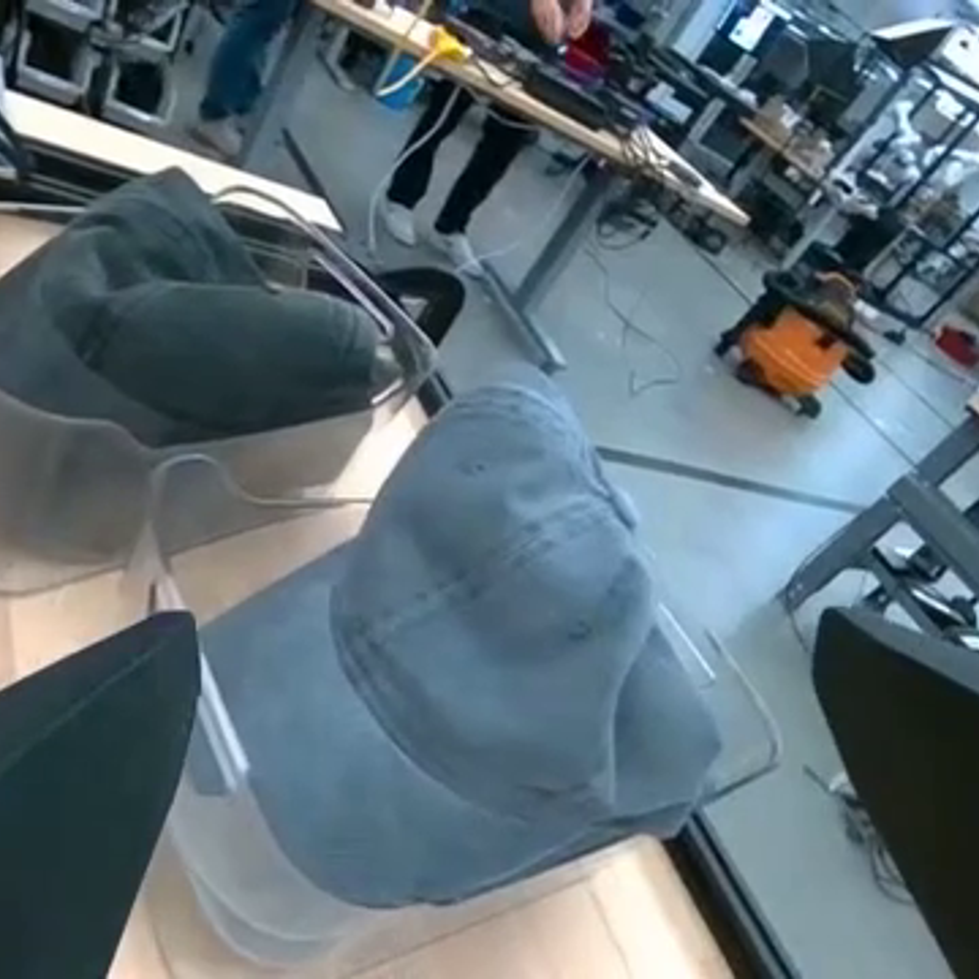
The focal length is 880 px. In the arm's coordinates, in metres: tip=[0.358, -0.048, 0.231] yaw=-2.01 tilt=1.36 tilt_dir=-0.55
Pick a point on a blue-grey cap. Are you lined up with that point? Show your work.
Blue-grey cap: pixel (479, 626)
Where the gripper would land if lowered vertically: below the picture
Error right in the picture ≈ 0.070 m
Error up in the picture ≈ 0.145 m
Picture right, in the arm's axes = (cos(yaw), sin(yaw)) = (cos(-2.01), sin(-2.01)) = (-0.425, -0.905)
Picture up, in the arm's axes = (-sin(yaw), cos(yaw)) = (0.905, -0.425)
Move = error right · picture right + error up · picture up = 0.070 · (-0.425, -0.905) + 0.145 · (0.905, -0.425) = (0.101, -0.125) m
Target = tip + move = (0.358, -0.048) + (0.101, -0.125) = (0.459, -0.173) m
Distance to move = √(0.101² + (-0.125)²) = 0.161 m
Lined up (within 0.02 m)? 0.161 ≥ 0.02, so no
